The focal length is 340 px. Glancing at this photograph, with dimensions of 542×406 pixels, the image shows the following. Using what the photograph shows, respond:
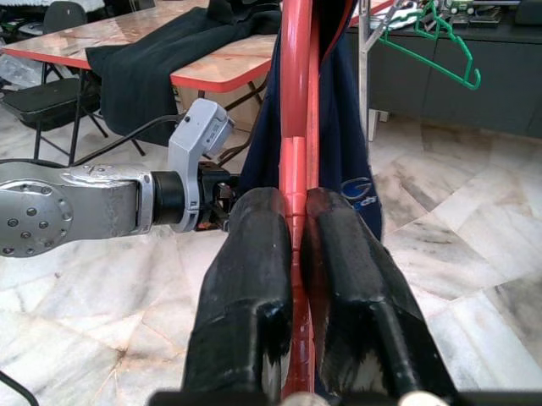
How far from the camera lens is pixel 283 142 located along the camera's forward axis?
0.105m

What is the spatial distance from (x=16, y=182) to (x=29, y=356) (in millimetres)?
997

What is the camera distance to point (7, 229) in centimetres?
22.5

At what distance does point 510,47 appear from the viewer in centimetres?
103.3

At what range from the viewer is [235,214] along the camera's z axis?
0.084 meters

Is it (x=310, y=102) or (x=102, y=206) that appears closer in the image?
(x=310, y=102)

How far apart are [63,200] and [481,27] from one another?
136.6cm

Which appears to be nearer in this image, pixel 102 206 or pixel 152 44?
pixel 102 206

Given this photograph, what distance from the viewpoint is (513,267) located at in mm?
983

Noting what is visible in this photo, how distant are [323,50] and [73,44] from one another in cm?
107.9

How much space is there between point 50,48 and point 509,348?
1.451 metres

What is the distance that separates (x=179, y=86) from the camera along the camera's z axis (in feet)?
2.010

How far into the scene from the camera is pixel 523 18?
1.081 meters

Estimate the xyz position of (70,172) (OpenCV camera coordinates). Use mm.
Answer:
(-150, -18, 252)

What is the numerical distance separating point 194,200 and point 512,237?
1133 mm

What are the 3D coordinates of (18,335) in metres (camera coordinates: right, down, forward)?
(-0.751, 0.409, 0.999)

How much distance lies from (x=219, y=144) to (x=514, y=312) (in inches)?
38.04

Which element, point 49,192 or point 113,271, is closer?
point 49,192

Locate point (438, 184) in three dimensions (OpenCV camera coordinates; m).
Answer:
(0.636, -0.049, 1.289)

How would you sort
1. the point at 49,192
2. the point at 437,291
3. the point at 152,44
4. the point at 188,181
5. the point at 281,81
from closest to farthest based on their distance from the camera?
1. the point at 281,81
2. the point at 49,192
3. the point at 188,181
4. the point at 152,44
5. the point at 437,291

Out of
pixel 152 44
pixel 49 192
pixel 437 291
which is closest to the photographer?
pixel 49 192

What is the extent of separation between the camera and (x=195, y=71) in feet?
2.037

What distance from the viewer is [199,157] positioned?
297 millimetres
